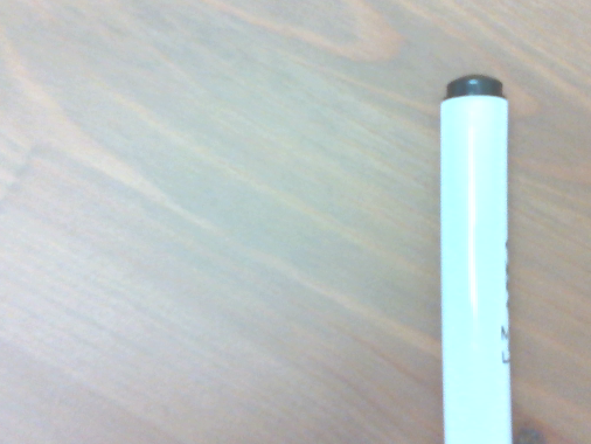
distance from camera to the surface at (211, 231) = 17.6 centimeters.
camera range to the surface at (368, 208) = 17.7 centimeters.
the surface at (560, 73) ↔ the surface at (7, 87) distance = 13.9 centimeters.
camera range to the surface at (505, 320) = 16.4 centimeters.
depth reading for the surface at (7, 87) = 17.8 centimeters.
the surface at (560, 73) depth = 17.9 centimeters.
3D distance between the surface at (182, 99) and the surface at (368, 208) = 5.4 centimeters.
